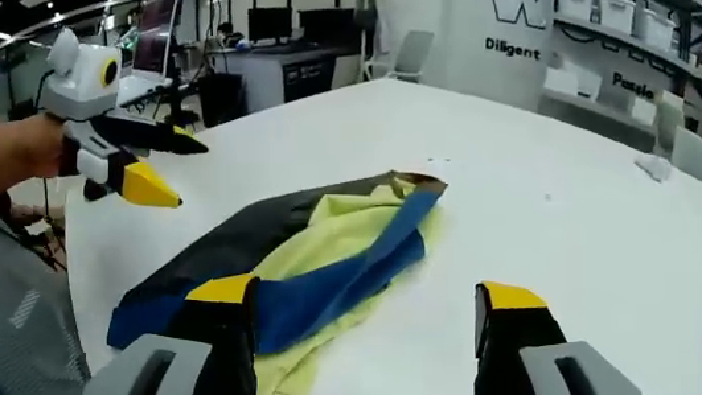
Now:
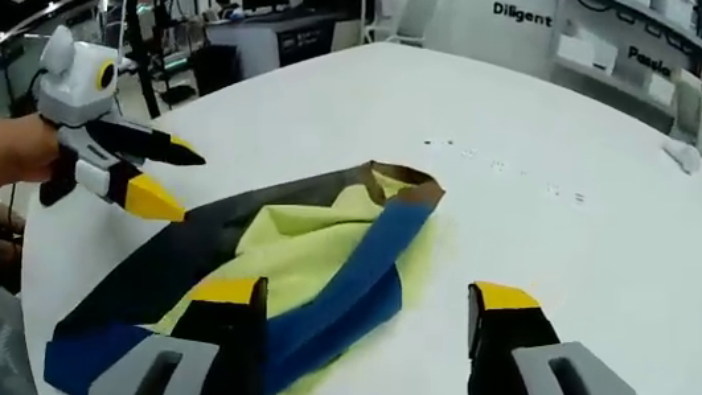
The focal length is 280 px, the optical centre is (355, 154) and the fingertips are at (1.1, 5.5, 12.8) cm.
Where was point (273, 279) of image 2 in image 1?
[323, 250]
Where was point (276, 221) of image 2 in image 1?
[331, 206]
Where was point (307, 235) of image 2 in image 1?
[349, 215]
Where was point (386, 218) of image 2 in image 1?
[406, 204]
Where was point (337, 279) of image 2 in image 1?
[368, 251]
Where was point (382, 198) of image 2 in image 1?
[402, 195]
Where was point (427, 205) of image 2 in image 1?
[434, 193]
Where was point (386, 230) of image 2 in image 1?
[405, 212]
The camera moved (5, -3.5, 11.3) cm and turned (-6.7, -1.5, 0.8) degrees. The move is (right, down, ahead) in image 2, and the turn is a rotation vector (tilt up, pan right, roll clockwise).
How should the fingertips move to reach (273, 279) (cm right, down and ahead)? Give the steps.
Same point in image 1: (323, 250)
Lens distortion: too large to triangulate
Depth by eye ~ 18.2 cm
Right of the camera ~ -5.9 cm
Down from the camera ~ 9.0 cm
From the fingertips = (right, down, depth) - fingertips = (-5.9, 9.0, 18.2) - (1.1, 5.5, 12.8) = (-7.0, 3.5, 5.4) cm
Between the fingers? no
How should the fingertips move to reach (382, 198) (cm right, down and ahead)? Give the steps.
Same point in image 1: (402, 195)
Lens distortion: small
Without the rotation = (402, 195) rotated by (6.7, 1.5, -0.8) degrees = (409, 161)
Disparity in y = 161 - 198 = -37 px
Pixels from centre = 161 - 154 = 7 px
Depth = (focal length * move down - pixels from centre * move ahead) / disparity = (280 * (-3.5) - 7 * 11.3) / (-37) = (-980 - 79.1) / (-37) = -1059.1 / (-37) = 28.6 cm
Right of the camera = (x - centre x) * depth / focal length = (382 - 355) * 28.6 / 280 = 2.8 cm
Down from the camera = (y - centre y) * depth / focal length = (198 - 154) * 28.6 / 280 = 4.5 cm
From the fingertips = (right, down, depth) - fingertips = (2.8, 4.5, 28.6) - (1.1, 5.5, 12.8) = (1.7, -1.0, 15.8) cm
Between the fingers? no
